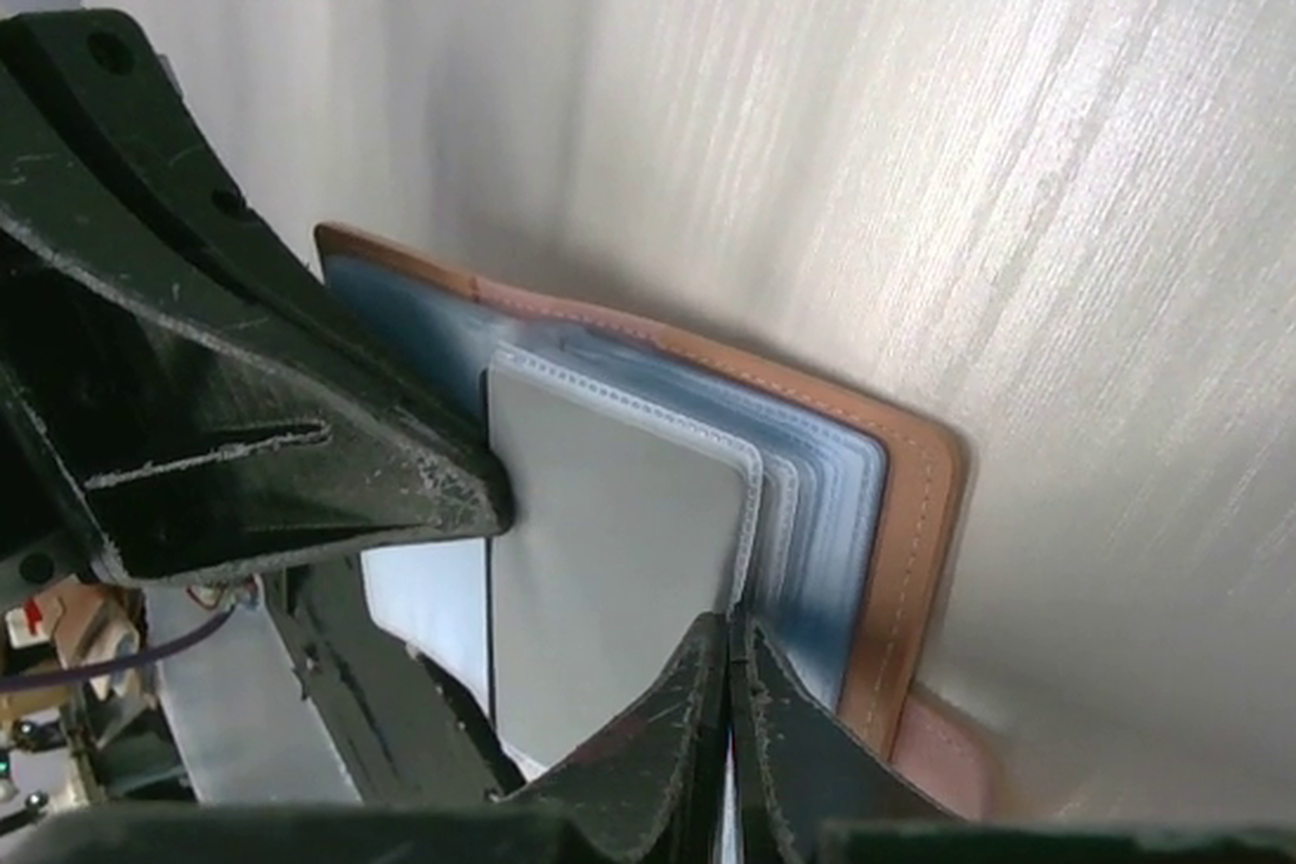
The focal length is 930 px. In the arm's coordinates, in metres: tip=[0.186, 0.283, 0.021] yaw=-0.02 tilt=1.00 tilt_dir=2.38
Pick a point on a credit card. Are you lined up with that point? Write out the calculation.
Credit card: at (619, 555)
Spot straight below the gripper: (783, 613)
Offset right in the picture ≈ -0.021 m
Offset up in the picture ≈ 0.009 m
Picture right, in the arm's axes = (cos(yaw), sin(yaw)) = (cos(-0.02), sin(-0.02)) = (1.000, -0.020)
Picture up, in the arm's axes = (-sin(yaw), cos(yaw)) = (0.020, 1.000)
Move = offset right · picture right + offset up · picture up = -0.021 · (1.000, -0.020) + 0.009 · (0.020, 1.000) = (-0.021, 0.009) m
New position = tip + move = (0.186, 0.283) + (-0.021, 0.009) = (0.165, 0.292) m
Length of the move = √((-0.021)² + 0.009²) = 0.023 m
Lined up (within 0.02 m)? 0.023 ≥ 0.02, so no
